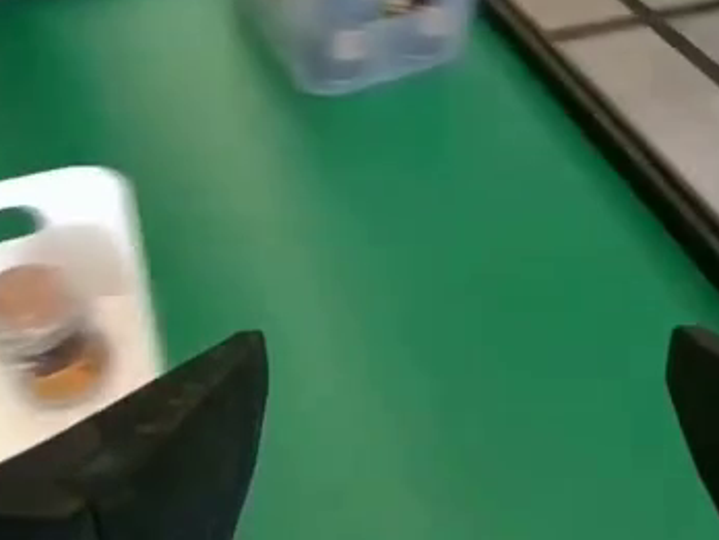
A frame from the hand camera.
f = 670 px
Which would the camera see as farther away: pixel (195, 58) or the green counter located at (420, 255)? pixel (195, 58)
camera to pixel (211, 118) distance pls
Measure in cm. 44.2 cm
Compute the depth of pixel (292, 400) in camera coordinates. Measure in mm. 312 mm
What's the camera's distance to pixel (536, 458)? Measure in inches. 11.4 in
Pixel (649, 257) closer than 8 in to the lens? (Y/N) N
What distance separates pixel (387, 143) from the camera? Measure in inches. 16.6 in
